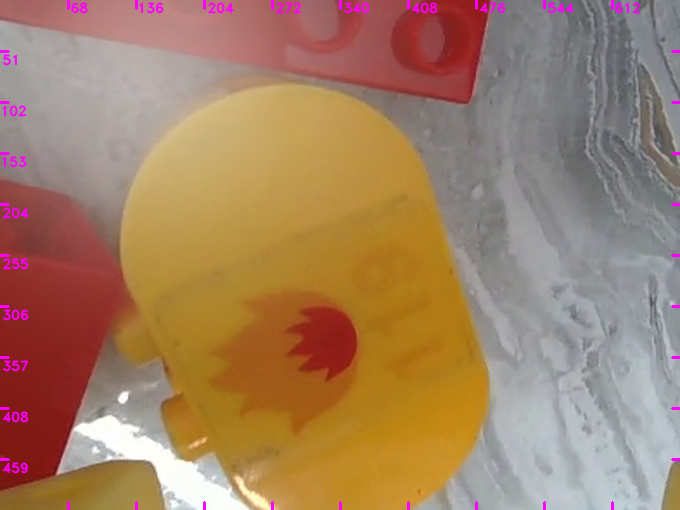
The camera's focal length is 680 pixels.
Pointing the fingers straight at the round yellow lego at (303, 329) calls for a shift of 1.3 cm to the left and 2.6 cm up.
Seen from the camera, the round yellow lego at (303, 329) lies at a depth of 8.3 cm.
